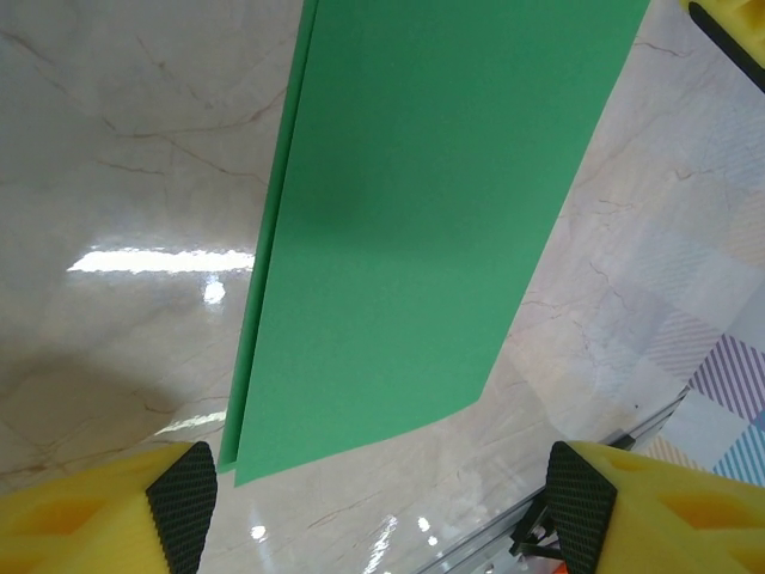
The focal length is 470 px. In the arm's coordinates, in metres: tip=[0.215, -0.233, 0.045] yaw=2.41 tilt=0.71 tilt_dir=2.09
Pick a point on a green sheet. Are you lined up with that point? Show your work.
Green sheet: pixel (439, 122)
Where the gripper would land if lowered vertically: (300, 379)
Gap right in the picture ≈ 0.039 m
Gap up in the picture ≈ 0.052 m
Picture right, in the arm's axes = (cos(yaw), sin(yaw)) = (cos(2.41), sin(2.41)) = (-0.744, 0.668)
Picture up, in the arm's axes = (-sin(yaw), cos(yaw)) = (-0.668, -0.744)
Move = gap right × picture right + gap up × picture up = 0.039 × (-0.744, 0.668) + 0.052 × (-0.668, -0.744) = (-0.064, -0.013) m
Target = tip + move = (0.215, -0.233) + (-0.064, -0.013) = (0.151, -0.246) m
Distance to move = √((-0.064)² + (-0.013)²) = 0.065 m
Lined up (within 0.02 m)? 0.065 ≥ 0.02, so no
